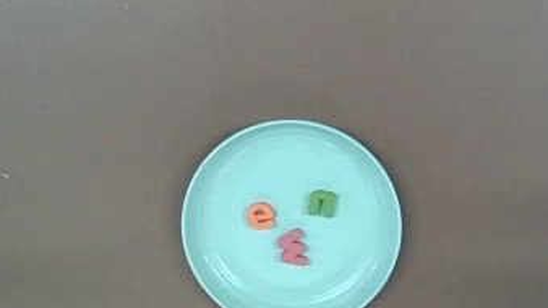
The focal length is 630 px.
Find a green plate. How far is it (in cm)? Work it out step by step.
Pixel: (229, 284)
Edge pixels: (180, 226), (402, 226)
Apparent size = 402 - 180 = 222 px
Real size ~ 20.0 cm
Depth = focal length * real size / apparent size = 630 * 20.0 / 222 = 56.8 cm
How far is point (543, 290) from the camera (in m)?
0.59
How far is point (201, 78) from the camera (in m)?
0.57
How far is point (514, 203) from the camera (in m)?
0.58
